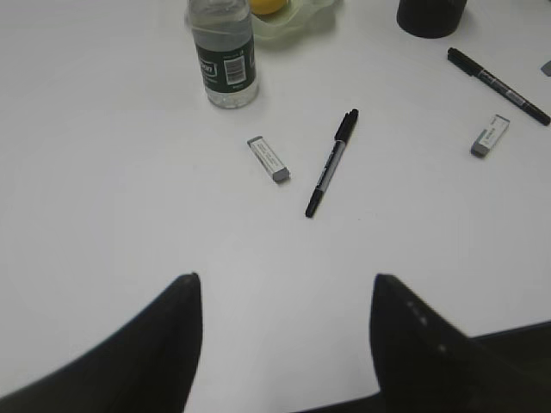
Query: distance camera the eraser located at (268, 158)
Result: I'd say 41.5 cm.
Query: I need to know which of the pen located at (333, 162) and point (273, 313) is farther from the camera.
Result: The pen located at (333, 162) is deeper.
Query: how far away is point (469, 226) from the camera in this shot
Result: Looks like 37.8 cm.
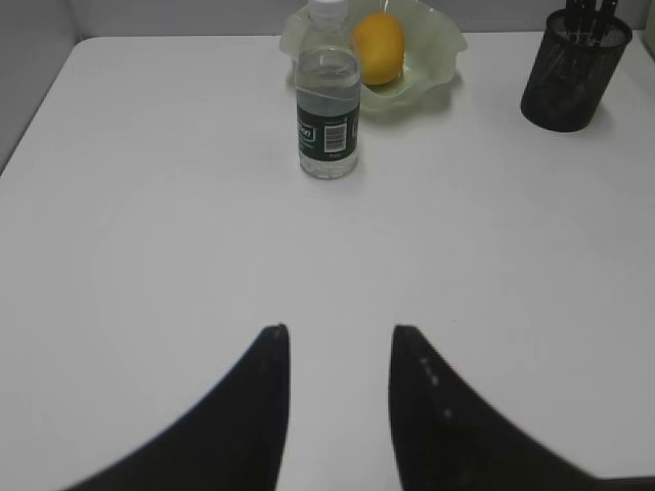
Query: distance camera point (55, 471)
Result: I'd say 32.0 cm.
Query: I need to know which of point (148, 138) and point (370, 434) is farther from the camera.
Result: Point (148, 138) is deeper.
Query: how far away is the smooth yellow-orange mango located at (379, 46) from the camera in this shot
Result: Looks like 57.3 cm.
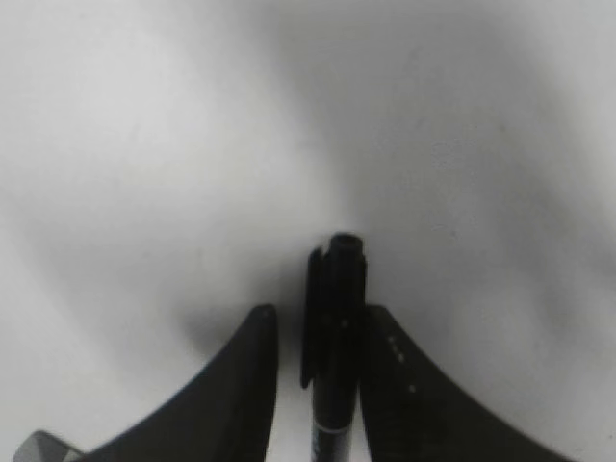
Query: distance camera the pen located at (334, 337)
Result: I'd say 11.0 cm.
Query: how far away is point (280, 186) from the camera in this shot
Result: Looks like 10.5 cm.
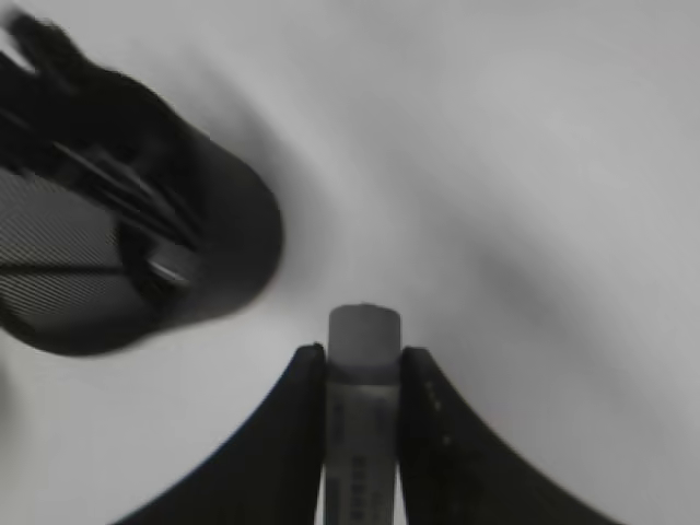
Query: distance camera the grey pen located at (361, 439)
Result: I'd say 11.2 cm.
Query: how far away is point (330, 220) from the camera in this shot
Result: Looks like 26.2 cm.
